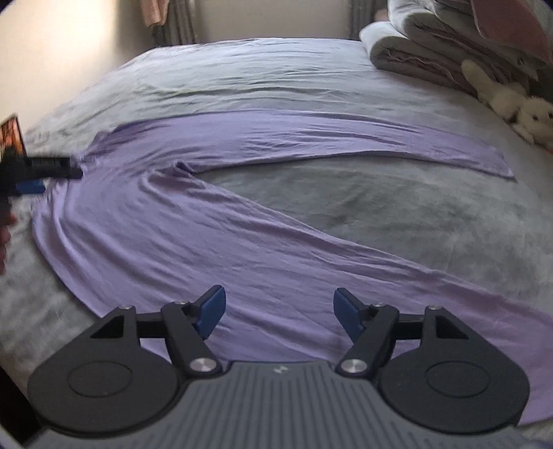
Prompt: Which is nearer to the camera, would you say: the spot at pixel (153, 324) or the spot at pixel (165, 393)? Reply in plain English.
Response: Closer: the spot at pixel (165, 393)

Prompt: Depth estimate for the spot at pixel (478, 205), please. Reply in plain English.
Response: Its depth is about 9.0 inches.

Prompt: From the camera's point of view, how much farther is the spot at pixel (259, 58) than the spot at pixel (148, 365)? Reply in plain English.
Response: by 26.5 inches

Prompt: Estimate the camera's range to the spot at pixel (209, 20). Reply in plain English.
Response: Depth: 71.4 inches.

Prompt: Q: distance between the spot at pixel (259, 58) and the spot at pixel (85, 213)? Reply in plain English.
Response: Looks like 29.7 inches.

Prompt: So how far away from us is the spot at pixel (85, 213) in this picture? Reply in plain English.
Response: 9.6 inches from the camera.

